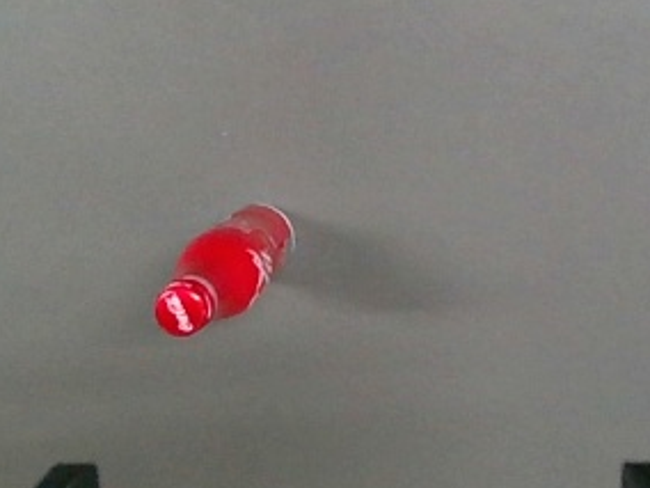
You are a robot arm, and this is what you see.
What is the distance between the camera and pixel [516, 101]? (Unit: millimeters) Answer: about 611 mm
Is it more than 1000 mm from the camera to pixel [24, 443]? Return a boolean. Answer: false
How far is pixel [60, 216] from me, looking through this camera? (Unit: millimeters) Answer: about 672 mm
What's the depth of pixel [431, 262] in this frame? (Unit: millimeters) Answer: about 642 mm
